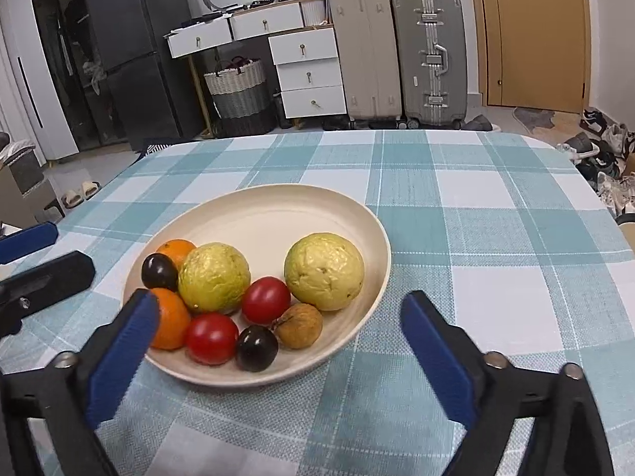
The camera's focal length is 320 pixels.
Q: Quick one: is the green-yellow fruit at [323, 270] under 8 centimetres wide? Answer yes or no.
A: Yes.
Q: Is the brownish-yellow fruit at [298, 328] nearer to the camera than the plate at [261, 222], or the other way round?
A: The brownish-yellow fruit.
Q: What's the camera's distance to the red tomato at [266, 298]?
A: ~19.0 centimetres.
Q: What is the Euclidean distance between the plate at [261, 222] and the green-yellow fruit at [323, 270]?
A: ~13.3 centimetres.
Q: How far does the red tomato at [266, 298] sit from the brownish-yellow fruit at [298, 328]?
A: ~2.9 centimetres.
